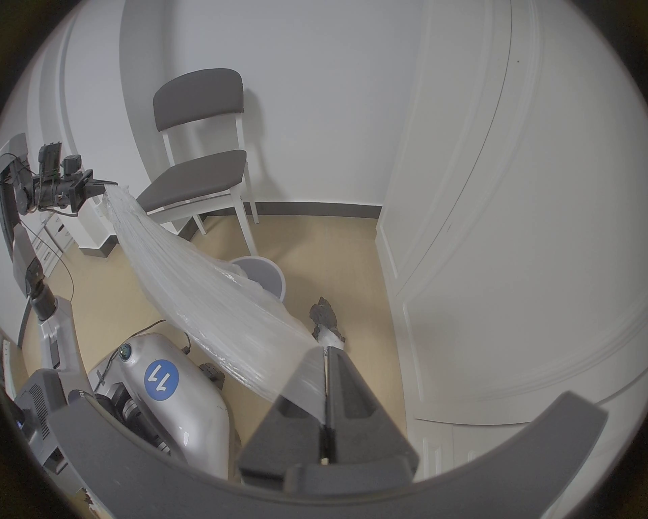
Operator: What is the Euclidean distance between pixel (314,104) and pixel (327,322)?
1: 87.4 cm
2: 48.6 cm
3: 157.1 cm
4: 282.4 cm
Robot: 1
Operator: Estimate the camera's range to pixel (314,104).
1: 59.6 cm
2: 89.9 cm
Robot: 1
Operator: From the camera, how far is pixel (175,181)?
1: 43.6 cm
2: 10.4 cm
3: 21.3 cm
Robot: 1
Operator: Depth to pixel (323,300), please.
1: 59.3 cm
2: 115.9 cm
3: 30.3 cm
Robot: 1
Operator: How far from the camera would you say pixel (419,197) is?
1: 24.8 cm
2: 80.9 cm
3: 44.8 cm
Robot: 3
Operator: Work out how far pixel (397,277) is from the camera's viewpoint.
1: 60.7 cm
2: 7.7 cm
3: 30.5 cm
4: 15.4 cm
Robot: 1
Operator: Between pixel (288,100) and pixel (175,181), what's the distance?
1: 33.5 cm
2: 56.4 cm
Robot: 2
